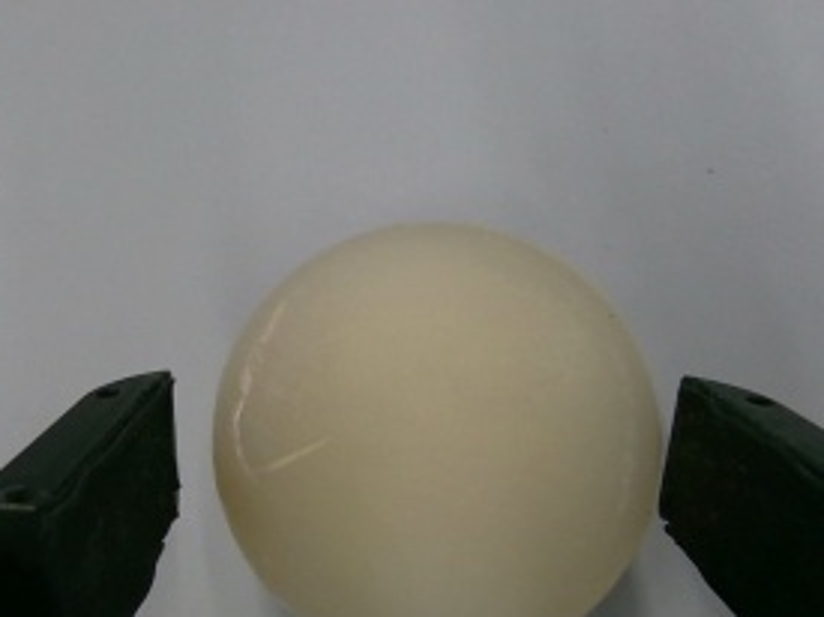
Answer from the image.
The span of the round cream-white soap bar from edge to edge is 6.1 centimeters.
